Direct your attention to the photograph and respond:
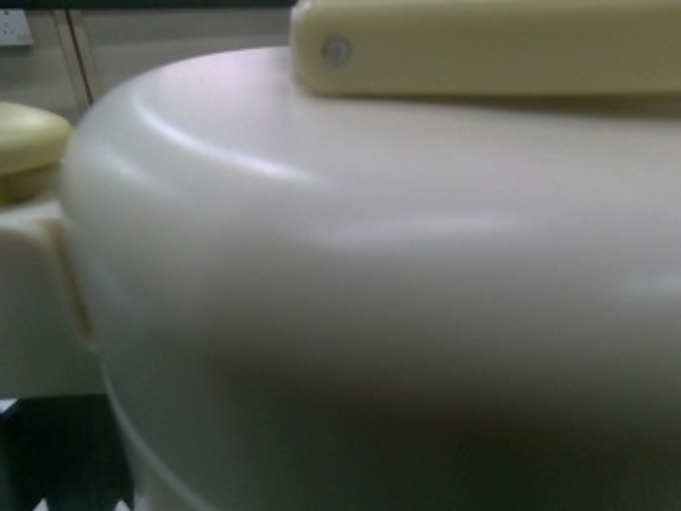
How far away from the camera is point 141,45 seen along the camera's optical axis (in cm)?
130.9

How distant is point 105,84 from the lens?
4.276ft

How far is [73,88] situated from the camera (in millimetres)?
1254

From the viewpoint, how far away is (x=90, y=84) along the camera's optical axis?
1276 millimetres

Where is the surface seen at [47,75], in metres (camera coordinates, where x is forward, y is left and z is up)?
(1.204, 0.744, 0.459)

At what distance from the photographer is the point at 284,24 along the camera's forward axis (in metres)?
1.48

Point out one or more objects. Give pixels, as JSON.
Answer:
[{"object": "pale yellow handle", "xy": [550, 41]}]

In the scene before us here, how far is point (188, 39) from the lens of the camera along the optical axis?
4.484 feet

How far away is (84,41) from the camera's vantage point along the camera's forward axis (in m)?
1.22

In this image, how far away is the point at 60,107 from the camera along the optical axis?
125.4cm
